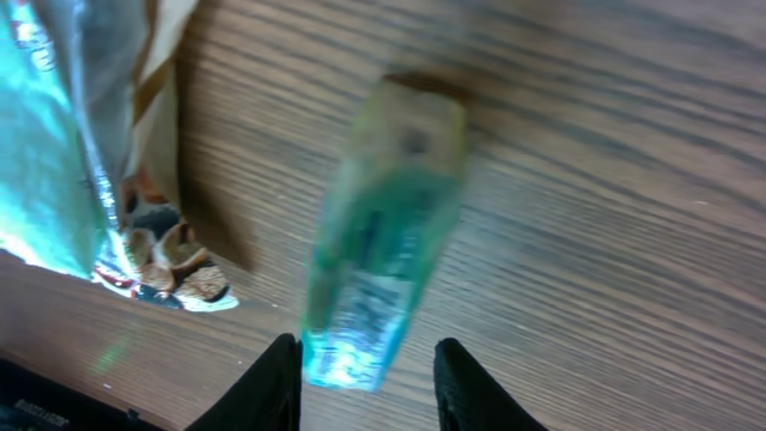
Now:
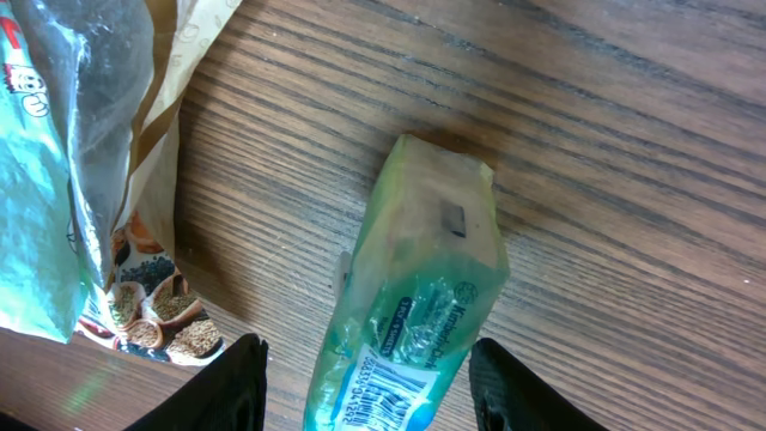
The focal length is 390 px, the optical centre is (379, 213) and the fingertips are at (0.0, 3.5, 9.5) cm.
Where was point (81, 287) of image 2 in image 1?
[97, 233]
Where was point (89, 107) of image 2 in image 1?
[89, 57]
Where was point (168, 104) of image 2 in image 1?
[162, 59]
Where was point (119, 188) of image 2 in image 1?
[123, 138]
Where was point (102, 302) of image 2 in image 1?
[117, 244]
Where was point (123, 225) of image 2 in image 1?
[131, 176]
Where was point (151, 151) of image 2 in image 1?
[150, 105]
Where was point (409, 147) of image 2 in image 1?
[385, 89]
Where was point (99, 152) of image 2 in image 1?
[103, 103]
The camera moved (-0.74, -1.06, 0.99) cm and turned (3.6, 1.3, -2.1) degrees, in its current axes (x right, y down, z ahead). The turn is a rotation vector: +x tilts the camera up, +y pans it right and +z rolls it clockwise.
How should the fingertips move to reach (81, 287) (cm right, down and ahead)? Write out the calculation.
In image 1: (97, 233)
Lens distortion: small
Without the rotation = (97, 233) rotated by (-3.6, -1.3, 2.1) degrees = (81, 247)
Parallax in y = 247 - 287 = -40 px
Pixels from centre = 247 - 213 = 34 px
Depth = (focal length × move down - pixels from centre × move ahead) / parallax = (390 × (-1.06) - 34 × 0.99) / (-40) = (-413.4 - 33.66) / (-40) = -447.06 / (-40) = 11.2 cm
Right of the camera ≈ -8.7 cm
Down from the camera ≈ 2.2 cm
Offset = (right, down, depth) - fingertips = (-8.7, 2.2, 11.2) - (0.0, 3.5, 9.5) = (-8.7, -1.3, 1.7) cm
Between the fingers? no
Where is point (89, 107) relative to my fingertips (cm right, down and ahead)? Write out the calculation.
In image 1: (89, 57)
Lens distortion: small
Without the rotation = (89, 57) rotated by (-3.6, -1.3, 2.1) degrees = (88, 72)
Parallax in y = 72 - 107 = -35 px
Pixels from centre = 72 - 213 = -141 px
Depth = (focal length × move down - pixels from centre × move ahead) / parallax = (390 × (-1.06) - (-141) × 0.99) / (-35) = (-413.4 - (-139.59)) / (-35) = -273.81 / (-35) = 7.8 cm
Right of the camera = (x - centre x) × depth / focal length = (89 - 379) × 7.8 / 390 = -5.8 cm
Down from the camera = (y - centre y) × depth / focal length = (107 - 213) × 7.8 / 390 = -2.1 cm
Offset = (right, down, depth) - fingertips = (-5.8, -2.1, 7.8) - (0.0, 3.5, 9.5) = (-5.8, -5.6, -1.7) cm
Between the fingers? no
